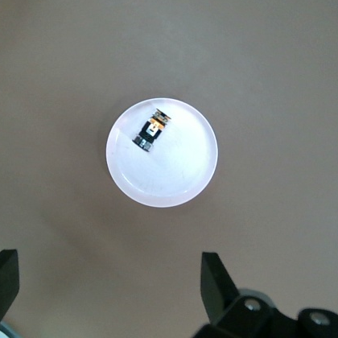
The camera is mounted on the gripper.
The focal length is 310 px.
Prompt: Tell me how the hand must move, in its own frame, to be at the orange switch located at <151, 132>.
Response: The move is 4.3 cm to the right, 4.2 cm up and 34.8 cm forward.

Prompt: do i go right to grab the pink plate located at <183, 181>? Yes or no?
Response: yes

Prompt: Estimate depth: the pink plate located at <183, 181>.
Response: Looks like 53.8 cm.

